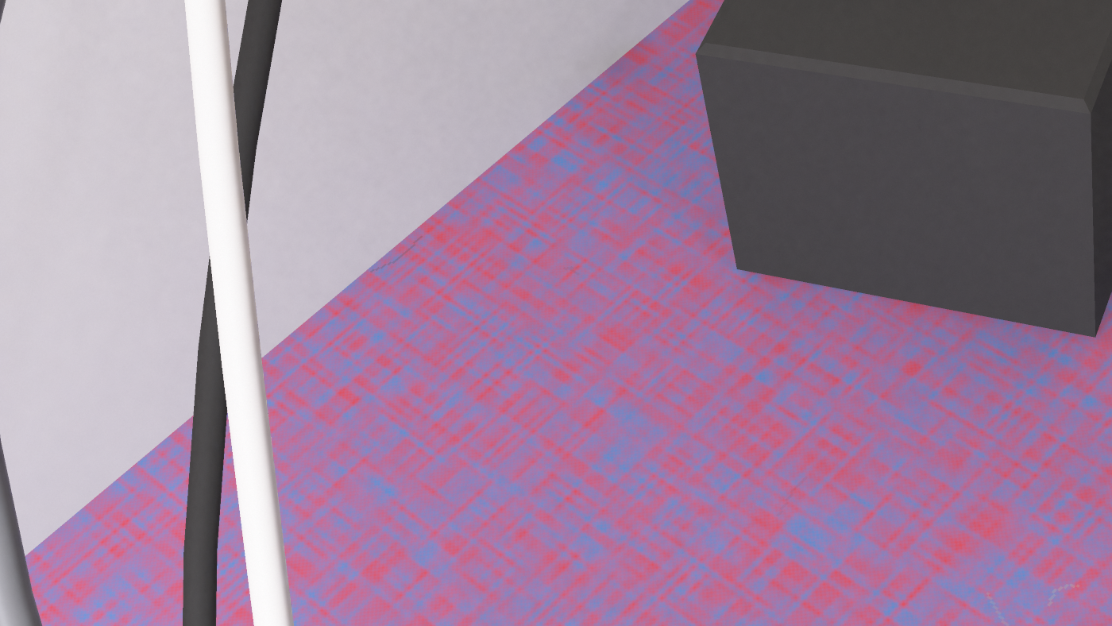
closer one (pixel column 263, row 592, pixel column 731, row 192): Pixel column 263, row 592.
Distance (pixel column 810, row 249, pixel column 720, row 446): 5.5 centimeters.
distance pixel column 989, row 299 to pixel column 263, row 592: 27.2 centimeters.
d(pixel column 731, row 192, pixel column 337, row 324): 11.0 centimeters.
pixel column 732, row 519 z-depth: 52.4 centimeters.
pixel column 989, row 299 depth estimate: 54.2 centimeters.
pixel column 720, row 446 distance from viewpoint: 53.9 centimeters.
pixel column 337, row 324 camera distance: 58.8 centimeters.
